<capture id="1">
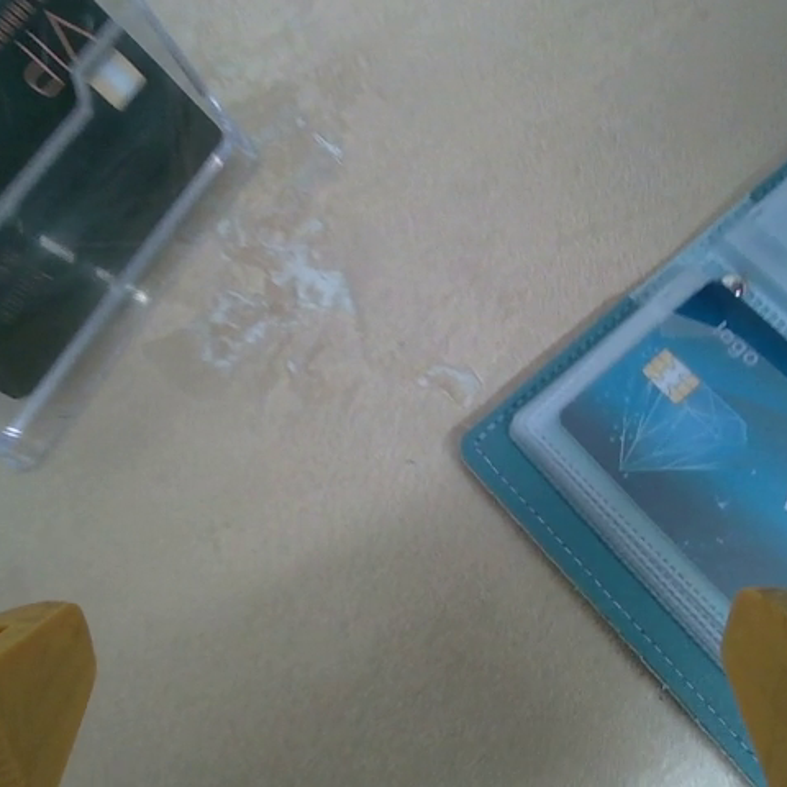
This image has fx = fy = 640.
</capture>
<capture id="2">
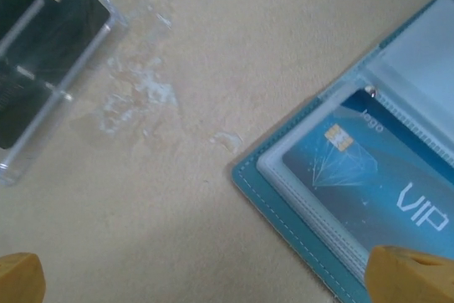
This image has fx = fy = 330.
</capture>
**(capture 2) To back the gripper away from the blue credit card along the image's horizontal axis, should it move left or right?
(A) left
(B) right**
A

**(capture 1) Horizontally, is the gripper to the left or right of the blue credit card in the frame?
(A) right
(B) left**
B

